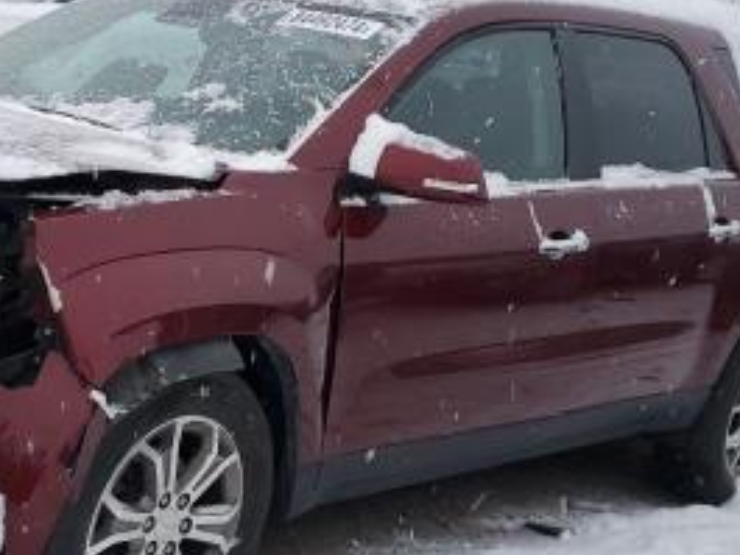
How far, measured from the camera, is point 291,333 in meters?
3.33

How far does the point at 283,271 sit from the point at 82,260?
0.59m

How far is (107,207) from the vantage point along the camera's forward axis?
9.70ft

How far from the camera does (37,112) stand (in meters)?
3.61

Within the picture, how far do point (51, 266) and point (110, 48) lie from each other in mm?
1465

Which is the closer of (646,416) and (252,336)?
(252,336)

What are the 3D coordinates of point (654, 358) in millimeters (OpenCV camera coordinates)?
(979, 281, 4746)

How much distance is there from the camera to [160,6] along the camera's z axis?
14.1 feet

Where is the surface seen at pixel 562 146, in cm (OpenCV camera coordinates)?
(60, -41, 431)

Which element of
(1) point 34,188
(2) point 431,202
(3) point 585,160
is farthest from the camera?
(3) point 585,160

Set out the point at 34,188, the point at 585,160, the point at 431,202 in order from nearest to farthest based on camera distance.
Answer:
the point at 34,188 → the point at 431,202 → the point at 585,160

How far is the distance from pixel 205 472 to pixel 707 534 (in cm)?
236

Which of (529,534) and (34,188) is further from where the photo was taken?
(529,534)

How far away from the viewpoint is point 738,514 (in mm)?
5210

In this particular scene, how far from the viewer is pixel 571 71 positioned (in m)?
4.40

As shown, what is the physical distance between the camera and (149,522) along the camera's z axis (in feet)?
10.4

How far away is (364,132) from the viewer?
11.5 feet

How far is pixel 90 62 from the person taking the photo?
4.04 metres

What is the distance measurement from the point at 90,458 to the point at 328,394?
81 cm

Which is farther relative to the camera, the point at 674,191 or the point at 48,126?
the point at 674,191

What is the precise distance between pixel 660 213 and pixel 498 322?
91cm

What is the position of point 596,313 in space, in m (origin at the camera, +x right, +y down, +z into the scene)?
(0.72, 0.12, 4.37)

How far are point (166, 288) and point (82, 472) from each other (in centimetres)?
45
